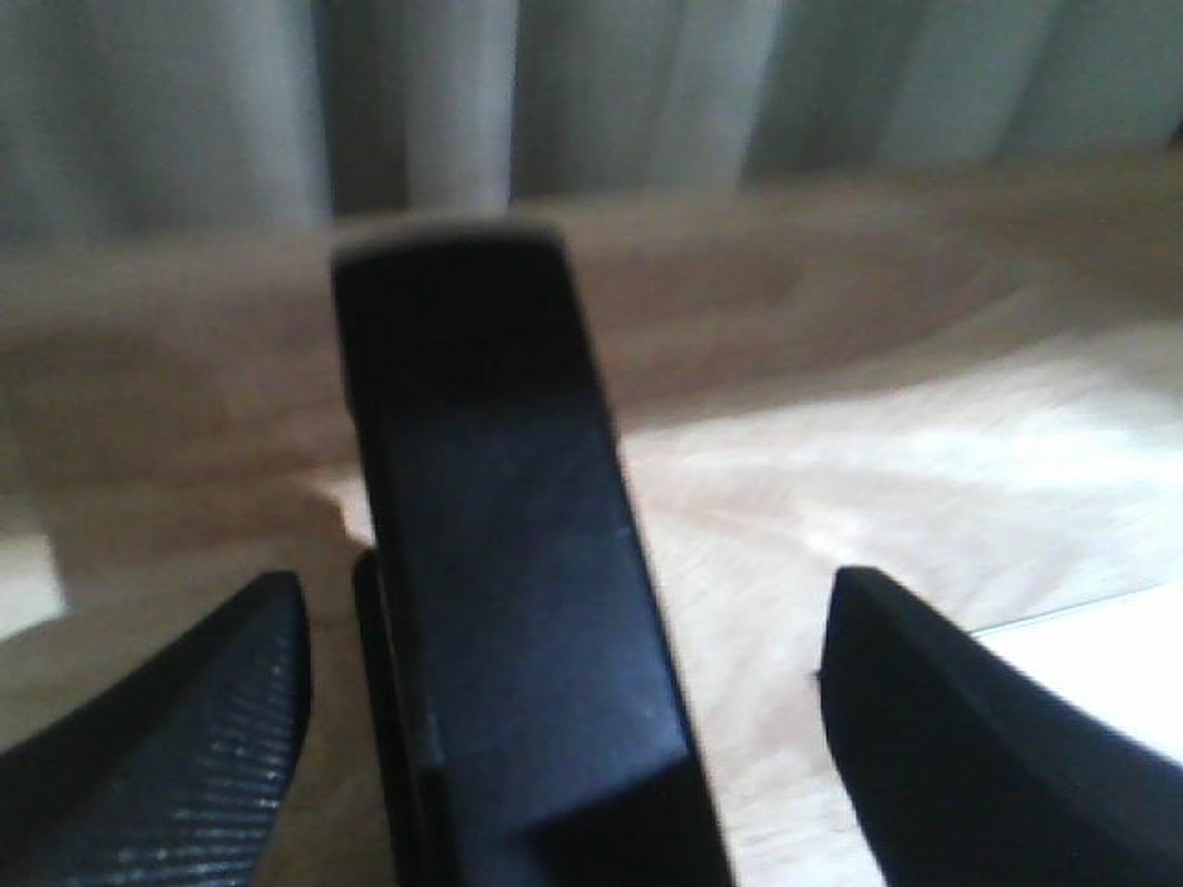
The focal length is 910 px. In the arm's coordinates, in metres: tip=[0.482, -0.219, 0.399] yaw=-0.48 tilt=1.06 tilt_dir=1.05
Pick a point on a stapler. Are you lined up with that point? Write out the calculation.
Stapler: at (490, 557)
Where the gripper would land if lowered straight down: (567, 651)
Error right in the picture ≈ -0.012 m
Error up in the picture ≈ 0.012 m
Picture right, in the arm's axes = (cos(yaw), sin(yaw)) = (cos(-0.48), sin(-0.48)) = (0.887, -0.462)
Picture up, in the arm's axes = (-sin(yaw), cos(yaw)) = (0.462, 0.887)
Move = error right · picture right + error up · picture up = -0.012 · (0.887, -0.462) + 0.012 · (0.462, 0.887) = (-0.005, 0.016) m
New position = tip + move = (0.482, -0.219) + (-0.005, 0.016) = (0.477, -0.203) m
Distance to move = √((-0.005)² + 0.016²) = 0.017 m
Lined up (within 0.02 m)? 0.017 < 0.02, so yes
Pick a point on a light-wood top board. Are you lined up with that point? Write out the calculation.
Light-wood top board: at (832, 464)
Where the gripper would land if lowered straight down: (567, 651)
Error right in the picture ≈ 0.074 m
Error up in the picture ≈ 0.083 m
Picture right, in the arm's axes = (cos(yaw), sin(yaw)) = (cos(-0.48), sin(-0.48)) = (0.887, -0.462)
Picture up, in the arm's axes = (-sin(yaw), cos(yaw)) = (0.462, 0.887)
Move = error right · picture right + error up · picture up = 0.074 · (0.887, -0.462) + 0.083 · (0.462, 0.887) = (0.104, 0.039) m
New position = tip + move = (0.482, -0.219) + (0.104, 0.039) = (0.586, -0.180) m
Distance to move = √(0.104² + 0.039²) = 0.111 m
Lined up (within 0.02 m)? 0.111 ≥ 0.02, so no
